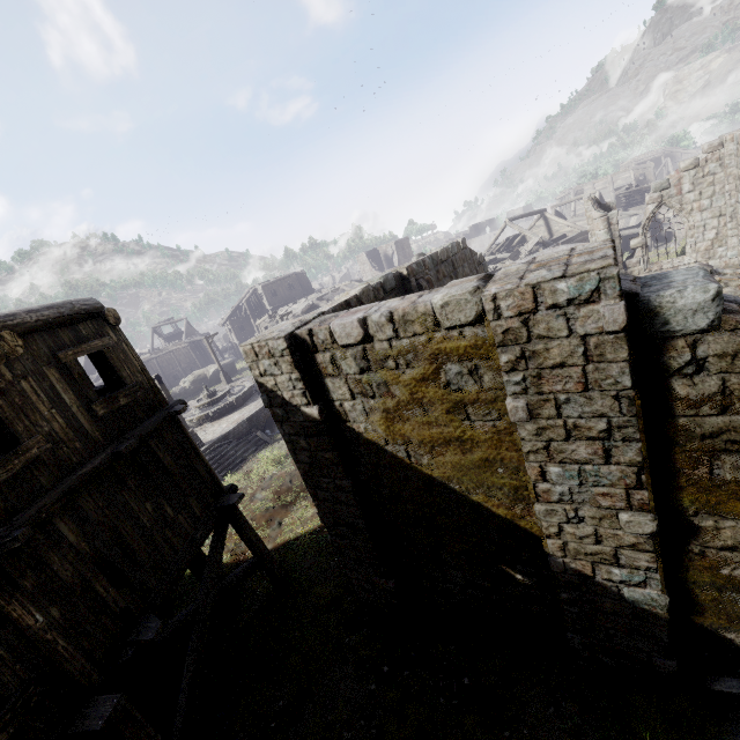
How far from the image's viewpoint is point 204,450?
2077cm

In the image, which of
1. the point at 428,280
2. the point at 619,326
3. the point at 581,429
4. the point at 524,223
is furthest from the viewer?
the point at 524,223

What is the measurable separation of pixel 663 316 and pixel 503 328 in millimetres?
1509

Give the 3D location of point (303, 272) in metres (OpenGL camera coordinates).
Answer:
(-9.06, 13.32, -50.44)

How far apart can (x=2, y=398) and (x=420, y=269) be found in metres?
9.34

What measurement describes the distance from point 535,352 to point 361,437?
3568mm

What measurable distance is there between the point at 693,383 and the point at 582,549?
266 centimetres

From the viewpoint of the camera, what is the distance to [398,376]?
5688 millimetres

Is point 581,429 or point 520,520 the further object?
point 520,520

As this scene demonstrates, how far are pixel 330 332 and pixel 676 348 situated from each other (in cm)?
443

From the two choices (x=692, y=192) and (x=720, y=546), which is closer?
(x=720, y=546)

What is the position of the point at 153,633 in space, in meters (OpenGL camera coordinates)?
(-3.76, -4.57, -6.42)

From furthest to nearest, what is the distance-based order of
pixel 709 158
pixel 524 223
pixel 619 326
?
pixel 524 223 → pixel 709 158 → pixel 619 326

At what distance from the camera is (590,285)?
364cm

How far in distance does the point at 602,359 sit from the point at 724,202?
2019cm

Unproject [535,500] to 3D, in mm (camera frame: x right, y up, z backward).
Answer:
(2282, -1789, -5090)

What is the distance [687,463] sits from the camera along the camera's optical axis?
4.20 meters

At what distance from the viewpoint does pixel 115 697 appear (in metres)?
5.56

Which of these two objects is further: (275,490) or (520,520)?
(275,490)

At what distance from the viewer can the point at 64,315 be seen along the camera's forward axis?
731 centimetres

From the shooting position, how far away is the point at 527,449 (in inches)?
189

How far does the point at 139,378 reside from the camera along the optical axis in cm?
862

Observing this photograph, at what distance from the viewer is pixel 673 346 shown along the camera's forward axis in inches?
150
